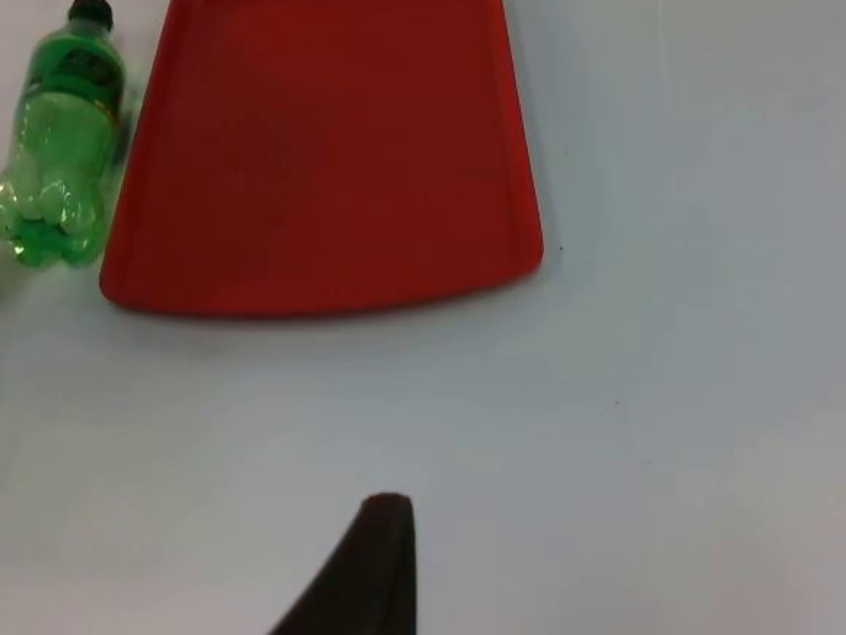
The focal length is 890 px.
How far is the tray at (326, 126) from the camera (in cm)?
58.9
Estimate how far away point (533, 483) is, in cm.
42.8
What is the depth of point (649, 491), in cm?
42.3
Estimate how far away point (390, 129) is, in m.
0.601
